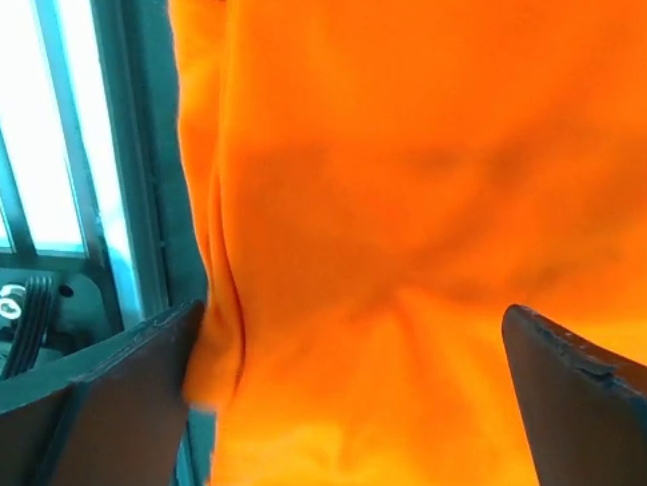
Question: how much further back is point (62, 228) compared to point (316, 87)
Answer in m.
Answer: 0.057

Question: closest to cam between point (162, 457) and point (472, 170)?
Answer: point (162, 457)

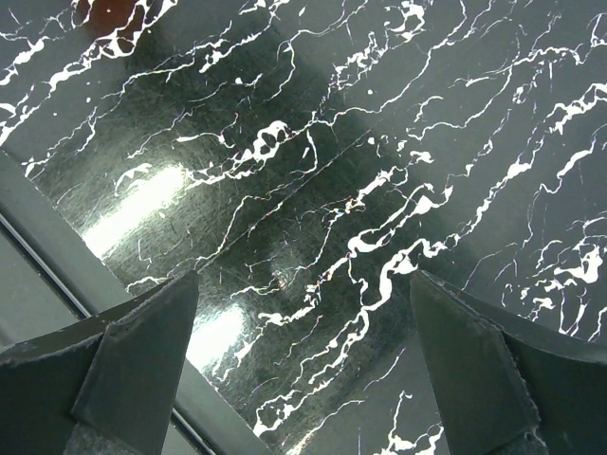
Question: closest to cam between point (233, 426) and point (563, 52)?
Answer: point (233, 426)

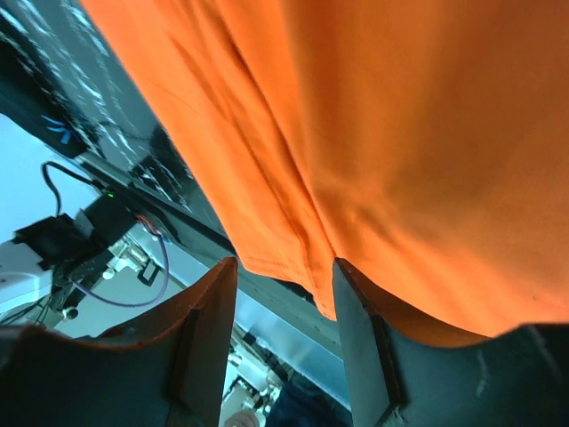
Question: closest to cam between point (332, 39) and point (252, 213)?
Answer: point (332, 39)

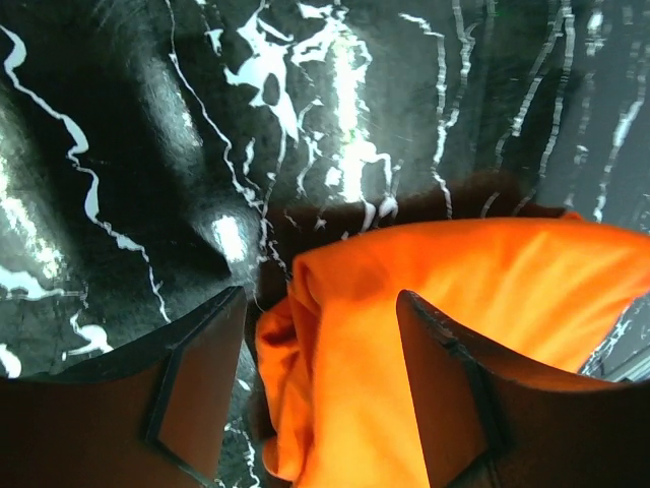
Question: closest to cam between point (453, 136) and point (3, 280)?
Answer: point (3, 280)

